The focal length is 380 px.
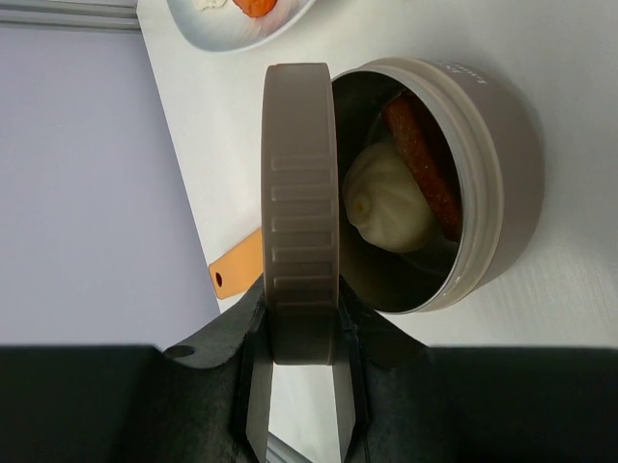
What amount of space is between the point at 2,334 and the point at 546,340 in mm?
642

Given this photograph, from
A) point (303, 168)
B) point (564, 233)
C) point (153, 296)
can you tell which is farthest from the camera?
point (153, 296)

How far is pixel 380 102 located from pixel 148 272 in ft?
1.763

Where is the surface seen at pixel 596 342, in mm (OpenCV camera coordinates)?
(116, 44, 151)

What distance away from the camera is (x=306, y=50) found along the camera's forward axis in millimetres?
268

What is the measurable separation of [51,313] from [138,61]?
0.449 meters

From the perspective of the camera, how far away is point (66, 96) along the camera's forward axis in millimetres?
600

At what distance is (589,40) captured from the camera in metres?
0.132

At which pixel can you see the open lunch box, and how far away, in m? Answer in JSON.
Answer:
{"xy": [492, 184], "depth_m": 0.130}

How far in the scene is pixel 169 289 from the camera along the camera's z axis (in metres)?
0.634

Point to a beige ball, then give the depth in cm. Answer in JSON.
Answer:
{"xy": [385, 200], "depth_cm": 17.9}

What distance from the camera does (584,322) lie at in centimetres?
15.3

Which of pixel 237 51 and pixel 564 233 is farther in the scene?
pixel 237 51

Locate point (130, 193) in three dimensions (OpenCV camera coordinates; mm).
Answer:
(-301, -70, 626)

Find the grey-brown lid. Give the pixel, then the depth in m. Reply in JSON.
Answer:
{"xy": [301, 206], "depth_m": 0.102}

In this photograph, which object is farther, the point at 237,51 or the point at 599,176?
the point at 237,51

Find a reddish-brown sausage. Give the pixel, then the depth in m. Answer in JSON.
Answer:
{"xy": [422, 166], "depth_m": 0.156}

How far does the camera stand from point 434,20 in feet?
0.590

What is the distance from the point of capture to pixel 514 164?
137mm

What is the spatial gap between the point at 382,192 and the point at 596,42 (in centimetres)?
9.4

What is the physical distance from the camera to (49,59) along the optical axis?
0.596 m
